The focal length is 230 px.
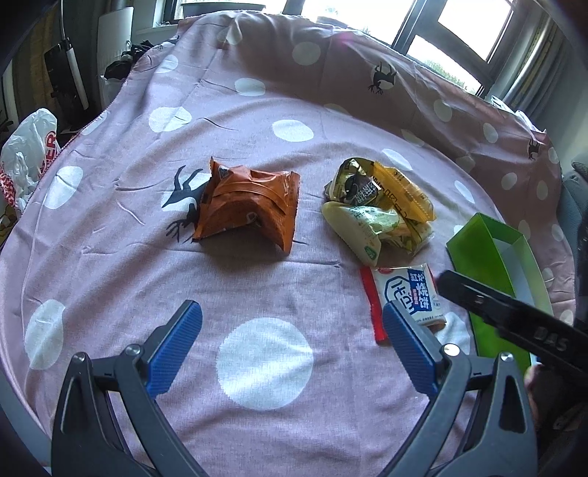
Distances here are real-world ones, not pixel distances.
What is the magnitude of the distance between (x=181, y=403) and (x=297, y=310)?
0.114m

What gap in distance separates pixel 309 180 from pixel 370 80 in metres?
0.393

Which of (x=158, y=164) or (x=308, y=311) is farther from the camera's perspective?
(x=158, y=164)

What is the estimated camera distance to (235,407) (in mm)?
113

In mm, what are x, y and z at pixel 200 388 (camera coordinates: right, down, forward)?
(-63, 99, 116)

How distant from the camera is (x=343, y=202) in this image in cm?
22.1

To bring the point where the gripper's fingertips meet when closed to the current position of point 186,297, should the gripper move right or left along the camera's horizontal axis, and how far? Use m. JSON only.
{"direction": "left", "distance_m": 0.082}

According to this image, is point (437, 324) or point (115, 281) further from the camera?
point (437, 324)

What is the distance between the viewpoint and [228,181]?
17.7cm

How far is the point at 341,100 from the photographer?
18.03 inches

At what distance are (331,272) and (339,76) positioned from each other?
483mm

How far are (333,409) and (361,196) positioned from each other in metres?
0.193

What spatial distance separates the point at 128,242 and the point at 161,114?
0.224 metres

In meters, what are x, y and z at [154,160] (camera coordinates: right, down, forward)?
(-0.162, -0.092, 0.212)

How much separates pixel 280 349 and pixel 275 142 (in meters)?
0.261

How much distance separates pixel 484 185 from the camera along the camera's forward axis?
0.483 meters

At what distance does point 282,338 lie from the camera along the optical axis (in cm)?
15.5

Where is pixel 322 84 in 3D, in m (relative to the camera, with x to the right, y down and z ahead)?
(0.066, -0.366, 0.439)

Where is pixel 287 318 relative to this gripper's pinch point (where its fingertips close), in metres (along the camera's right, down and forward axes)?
(-0.005, 0.026, 0.035)

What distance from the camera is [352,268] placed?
0.687ft

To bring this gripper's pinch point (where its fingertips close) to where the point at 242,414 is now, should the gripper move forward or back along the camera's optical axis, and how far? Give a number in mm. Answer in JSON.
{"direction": "back", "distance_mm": 19}

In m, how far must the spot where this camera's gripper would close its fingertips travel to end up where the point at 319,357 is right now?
0.061

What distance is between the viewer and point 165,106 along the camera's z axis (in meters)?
0.266

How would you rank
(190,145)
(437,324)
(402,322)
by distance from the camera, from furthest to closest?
(190,145), (437,324), (402,322)

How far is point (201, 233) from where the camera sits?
180 mm

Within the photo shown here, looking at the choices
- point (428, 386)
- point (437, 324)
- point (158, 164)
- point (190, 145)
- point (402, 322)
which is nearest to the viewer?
point (428, 386)
